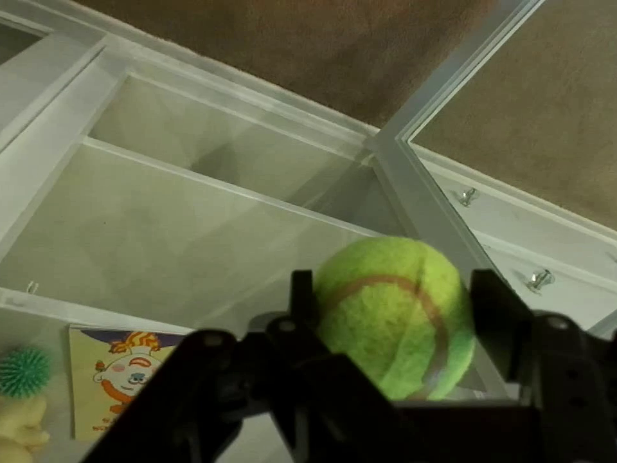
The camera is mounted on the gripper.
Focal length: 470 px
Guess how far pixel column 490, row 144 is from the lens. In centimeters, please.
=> 106.9
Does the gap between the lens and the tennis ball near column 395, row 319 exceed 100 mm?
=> Yes
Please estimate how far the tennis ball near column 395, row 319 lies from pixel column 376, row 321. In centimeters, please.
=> 0.6
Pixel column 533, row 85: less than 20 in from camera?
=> No
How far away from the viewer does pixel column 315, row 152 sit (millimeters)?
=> 914
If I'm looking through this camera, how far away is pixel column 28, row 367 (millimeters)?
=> 351
